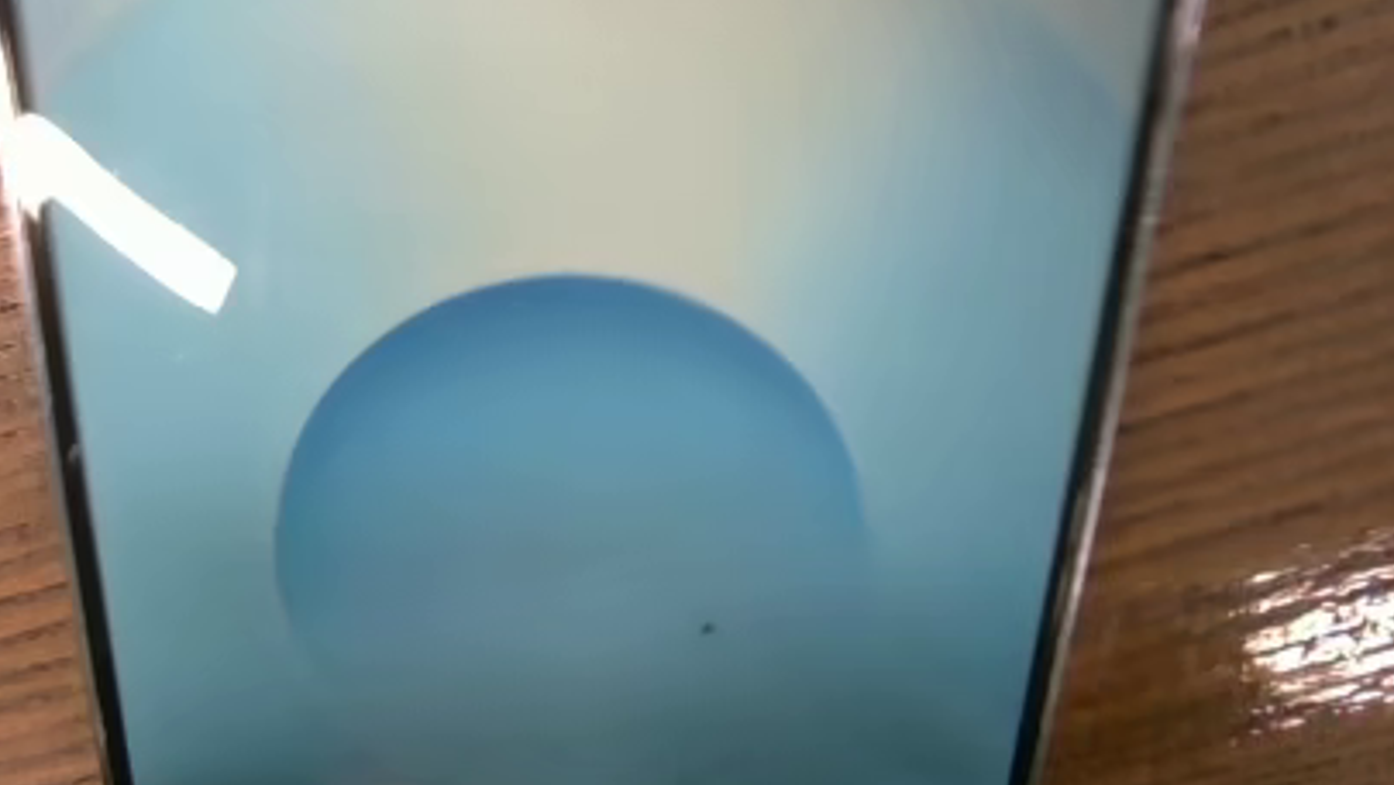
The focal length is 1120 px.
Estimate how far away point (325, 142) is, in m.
0.066
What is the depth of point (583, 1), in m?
0.064
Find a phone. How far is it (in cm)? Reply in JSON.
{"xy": [586, 187], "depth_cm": 6.7}
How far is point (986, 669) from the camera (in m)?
0.079
